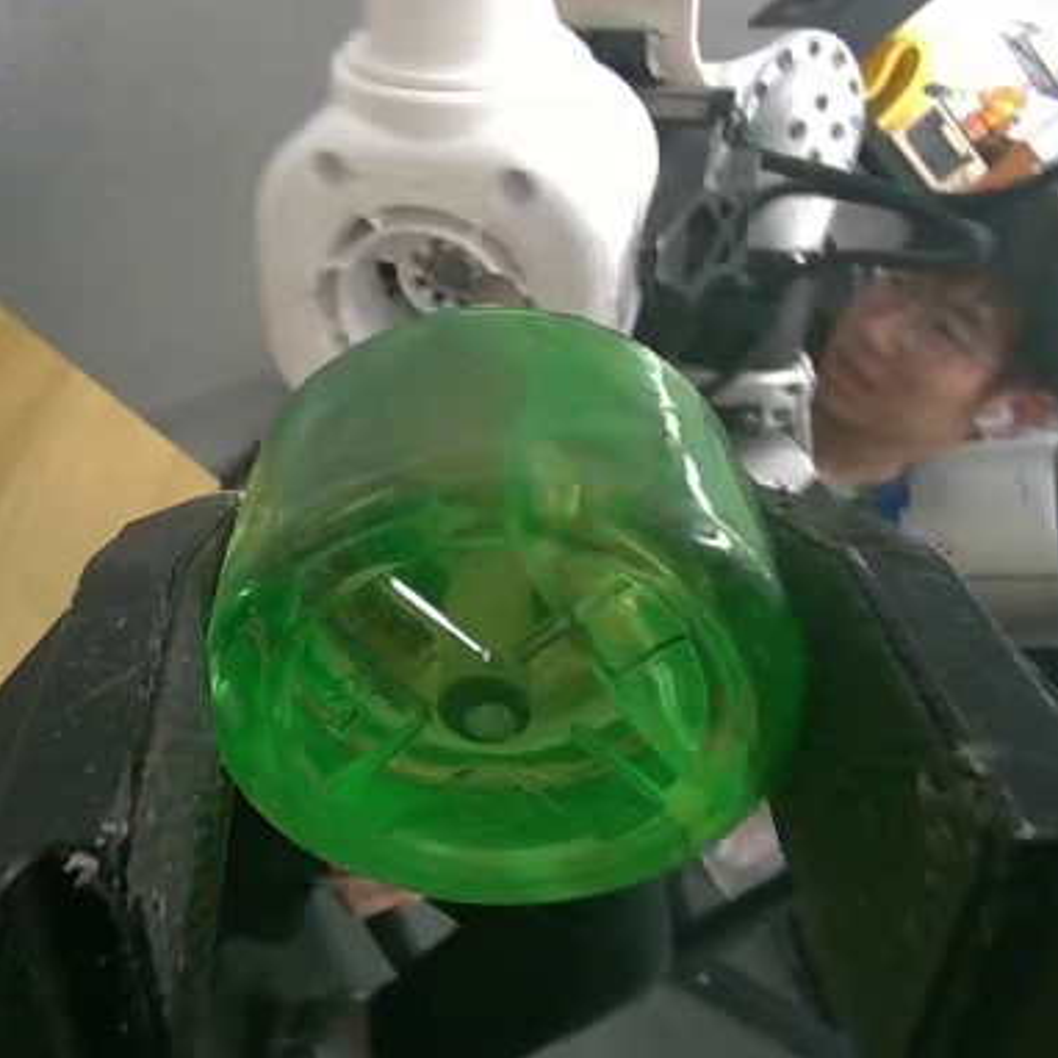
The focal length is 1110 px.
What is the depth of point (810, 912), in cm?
7.6
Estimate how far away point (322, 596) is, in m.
0.076
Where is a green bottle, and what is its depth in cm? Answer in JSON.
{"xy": [508, 663], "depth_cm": 7.8}
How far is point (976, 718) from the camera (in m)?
0.062
